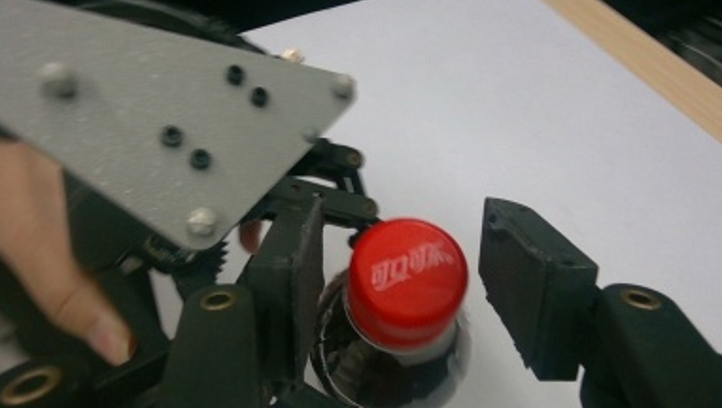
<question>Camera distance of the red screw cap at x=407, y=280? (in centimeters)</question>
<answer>Roughly 8.8 centimeters.</answer>
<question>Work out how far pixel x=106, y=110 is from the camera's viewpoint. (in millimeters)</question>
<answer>Roughly 68 millimeters.</answer>
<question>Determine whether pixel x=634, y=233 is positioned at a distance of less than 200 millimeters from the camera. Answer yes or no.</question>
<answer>No.</answer>
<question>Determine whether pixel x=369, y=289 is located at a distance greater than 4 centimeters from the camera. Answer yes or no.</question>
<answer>Yes.</answer>
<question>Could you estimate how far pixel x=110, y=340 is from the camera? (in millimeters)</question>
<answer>Roughly 116 millimeters.</answer>
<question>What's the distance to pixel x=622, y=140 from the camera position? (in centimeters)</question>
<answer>Roughly 37.2 centimeters.</answer>
